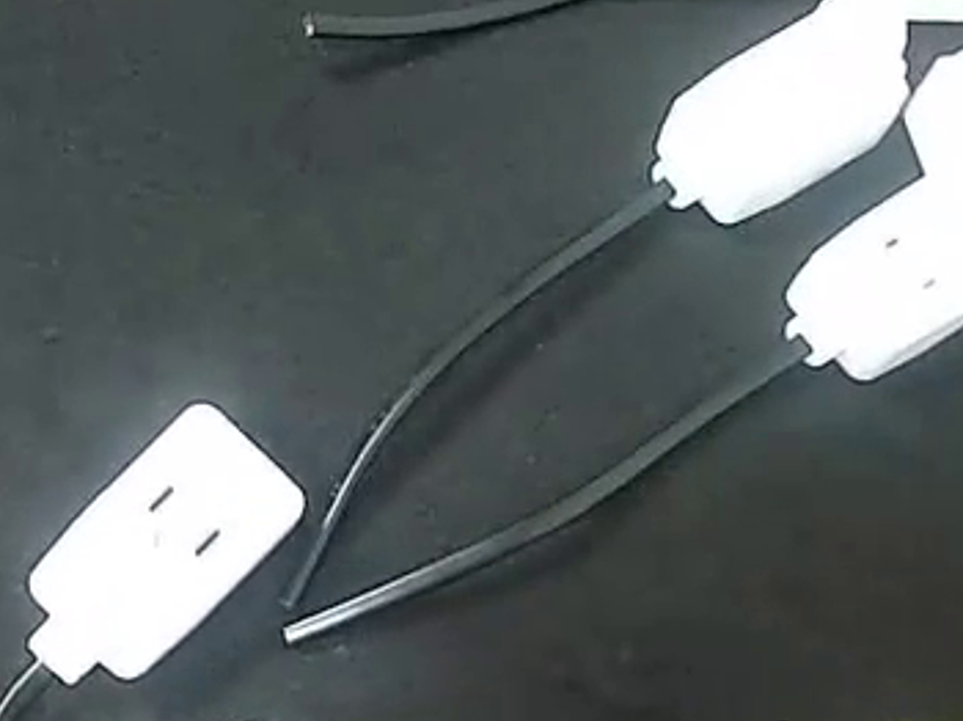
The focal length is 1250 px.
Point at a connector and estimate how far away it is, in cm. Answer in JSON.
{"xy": [815, 94], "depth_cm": 27.1}
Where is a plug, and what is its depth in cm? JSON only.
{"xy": [202, 507], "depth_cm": 23.3}
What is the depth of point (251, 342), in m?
0.269
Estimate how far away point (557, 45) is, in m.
0.298
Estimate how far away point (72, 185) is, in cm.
28.0
